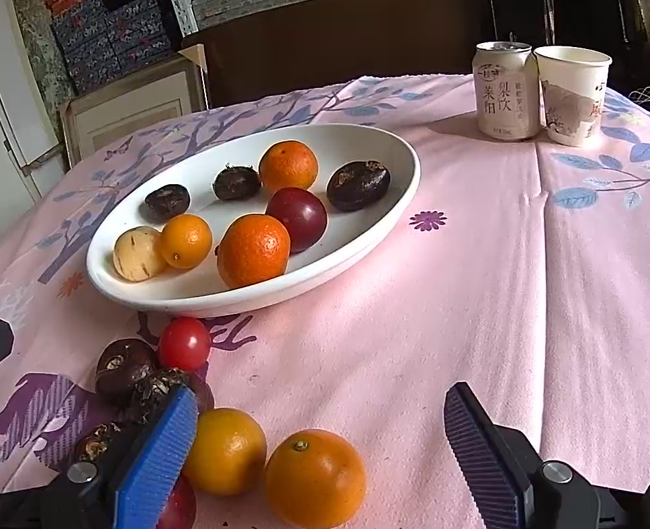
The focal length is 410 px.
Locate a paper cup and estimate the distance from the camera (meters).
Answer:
(574, 94), 0.286 meters

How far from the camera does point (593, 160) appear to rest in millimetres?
289

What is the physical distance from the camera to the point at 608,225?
0.22 meters

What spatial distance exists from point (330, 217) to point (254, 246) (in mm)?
96

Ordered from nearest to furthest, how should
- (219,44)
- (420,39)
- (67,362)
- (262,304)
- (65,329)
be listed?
1. (262,304)
2. (67,362)
3. (65,329)
4. (420,39)
5. (219,44)

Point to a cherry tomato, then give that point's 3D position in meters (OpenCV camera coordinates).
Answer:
[183, 343], at (-0.073, 0.040, 0.202)

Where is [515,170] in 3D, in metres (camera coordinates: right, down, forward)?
(0.155, -0.078, 0.306)

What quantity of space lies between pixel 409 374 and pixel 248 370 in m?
0.08

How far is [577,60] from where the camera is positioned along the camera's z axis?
0.30 m

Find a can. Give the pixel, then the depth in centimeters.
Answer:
[505, 91], 32.4 centimeters

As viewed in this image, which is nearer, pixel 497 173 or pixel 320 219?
pixel 320 219

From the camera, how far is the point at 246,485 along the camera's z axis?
0.467 ft

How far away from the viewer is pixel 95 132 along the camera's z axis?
1279mm

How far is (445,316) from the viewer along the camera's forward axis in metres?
0.21

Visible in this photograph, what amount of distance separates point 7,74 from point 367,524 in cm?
168.0

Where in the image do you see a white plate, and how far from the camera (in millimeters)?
[387, 221], 221 millimeters

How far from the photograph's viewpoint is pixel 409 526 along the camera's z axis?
12.6cm

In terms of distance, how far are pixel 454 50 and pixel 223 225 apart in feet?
3.21

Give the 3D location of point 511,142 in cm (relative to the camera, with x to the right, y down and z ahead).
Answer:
(17.6, -11.6, 35.2)

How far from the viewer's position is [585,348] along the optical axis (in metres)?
0.16
